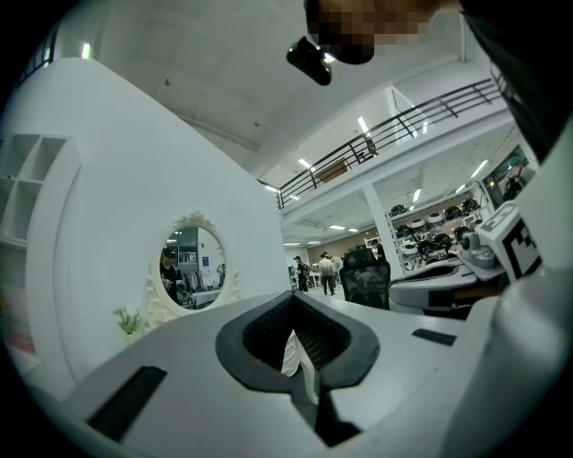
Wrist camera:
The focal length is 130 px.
From the lens, pixel (341, 119) is about 11.7 feet away.
The depth at pixel (274, 281) is 4.0 feet.
In the comparison between pixel (277, 158) and pixel (398, 177), the closer to the camera is pixel (398, 177).
